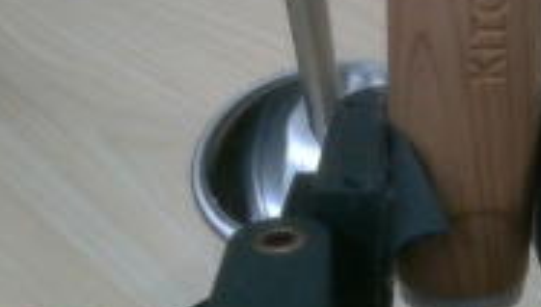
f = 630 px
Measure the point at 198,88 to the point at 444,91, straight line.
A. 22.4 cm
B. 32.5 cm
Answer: B. 32.5 cm
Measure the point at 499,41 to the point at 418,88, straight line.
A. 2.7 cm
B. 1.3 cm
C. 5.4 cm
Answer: B. 1.3 cm
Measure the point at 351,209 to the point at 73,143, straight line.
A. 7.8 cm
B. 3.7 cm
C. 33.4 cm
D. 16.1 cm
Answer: C. 33.4 cm
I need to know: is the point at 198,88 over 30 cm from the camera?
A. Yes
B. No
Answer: A. Yes
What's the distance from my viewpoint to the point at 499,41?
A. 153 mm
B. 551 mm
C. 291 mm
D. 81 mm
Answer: D. 81 mm
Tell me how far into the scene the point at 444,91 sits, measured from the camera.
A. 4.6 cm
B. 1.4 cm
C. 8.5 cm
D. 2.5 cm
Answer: C. 8.5 cm
